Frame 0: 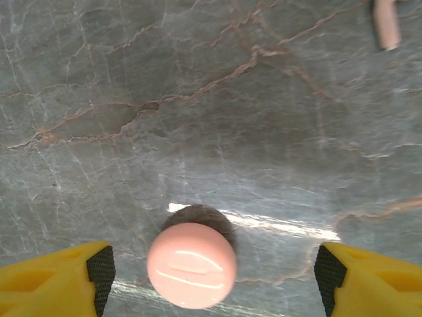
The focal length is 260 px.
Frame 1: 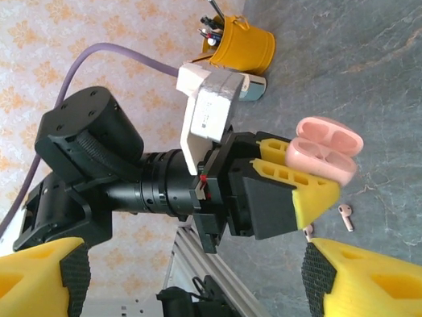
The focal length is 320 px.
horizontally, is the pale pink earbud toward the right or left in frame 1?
Right
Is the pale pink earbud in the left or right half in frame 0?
Right
